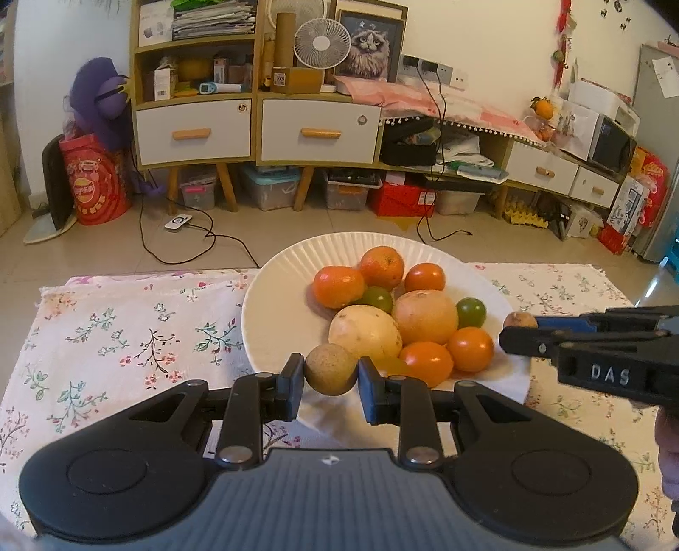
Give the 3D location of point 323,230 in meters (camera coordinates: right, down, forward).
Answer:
(-0.021, -0.191, 1.002)

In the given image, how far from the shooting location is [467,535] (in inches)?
1.44

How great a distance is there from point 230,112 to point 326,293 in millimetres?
818

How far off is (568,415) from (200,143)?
1027 mm

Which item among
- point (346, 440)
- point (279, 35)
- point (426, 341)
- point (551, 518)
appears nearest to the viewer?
point (551, 518)

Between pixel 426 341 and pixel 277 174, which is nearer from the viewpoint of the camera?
pixel 426 341

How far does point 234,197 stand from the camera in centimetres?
101.3

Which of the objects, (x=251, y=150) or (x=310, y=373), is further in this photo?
(x=251, y=150)

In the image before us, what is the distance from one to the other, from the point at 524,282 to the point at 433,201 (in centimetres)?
85.5

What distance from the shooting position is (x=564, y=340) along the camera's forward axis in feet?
0.423

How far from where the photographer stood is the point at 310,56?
0.814 metres

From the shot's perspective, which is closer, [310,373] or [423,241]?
[310,373]

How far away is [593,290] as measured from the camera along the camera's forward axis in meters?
0.348

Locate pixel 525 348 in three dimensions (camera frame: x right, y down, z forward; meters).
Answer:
(0.115, 0.034, 0.158)

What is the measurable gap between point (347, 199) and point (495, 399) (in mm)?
1069

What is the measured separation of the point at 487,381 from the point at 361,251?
15.6 centimetres

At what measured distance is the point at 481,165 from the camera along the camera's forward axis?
1007 millimetres

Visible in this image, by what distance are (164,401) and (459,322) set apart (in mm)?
209

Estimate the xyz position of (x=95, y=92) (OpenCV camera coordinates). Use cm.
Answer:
(-74.1, -62.6, 64.0)

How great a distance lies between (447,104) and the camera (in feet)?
2.950

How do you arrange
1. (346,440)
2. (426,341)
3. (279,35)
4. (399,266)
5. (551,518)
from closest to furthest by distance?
(551,518) < (346,440) < (426,341) < (399,266) < (279,35)

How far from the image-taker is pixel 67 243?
836 millimetres

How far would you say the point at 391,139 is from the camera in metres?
0.926
